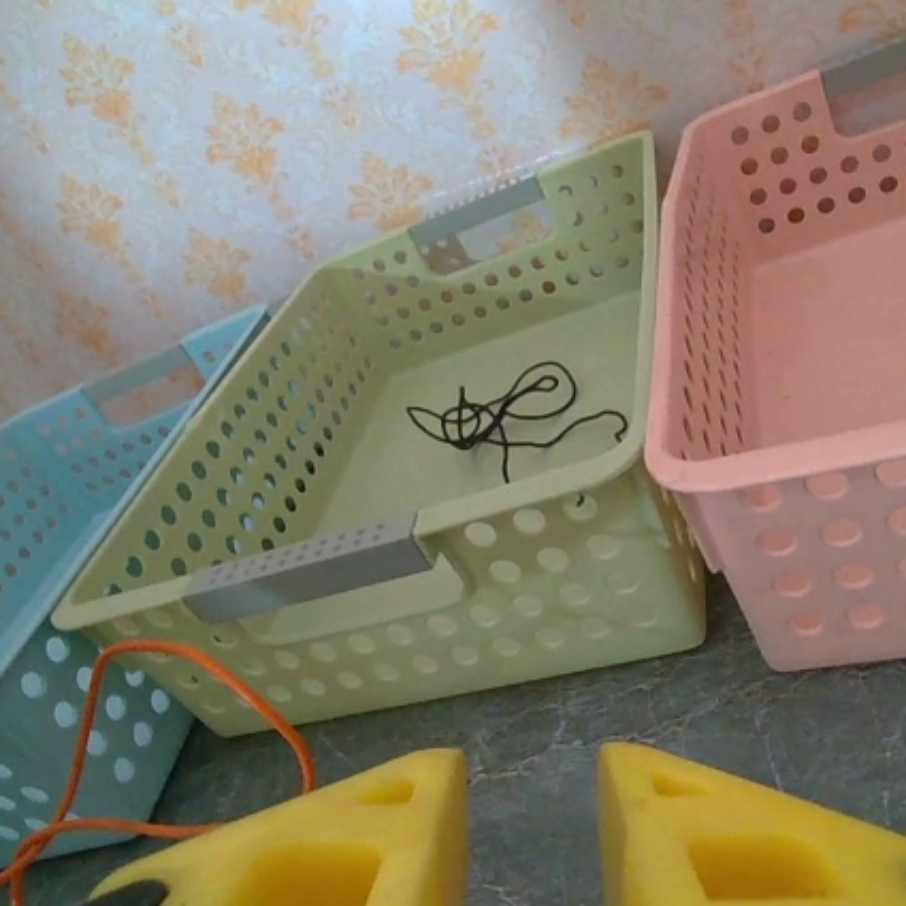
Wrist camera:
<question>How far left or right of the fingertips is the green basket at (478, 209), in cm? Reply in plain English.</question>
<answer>The off-center distance of the green basket at (478, 209) from the gripper centerline is 2.7 cm to the left.</answer>
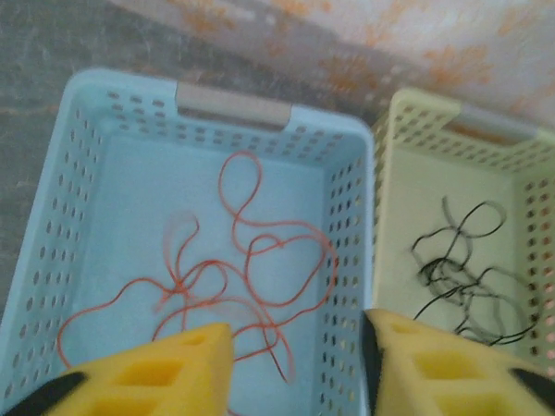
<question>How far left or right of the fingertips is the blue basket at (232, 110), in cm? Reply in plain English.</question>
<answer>The off-center distance of the blue basket at (232, 110) from the gripper centerline is 4.5 cm to the left.</answer>
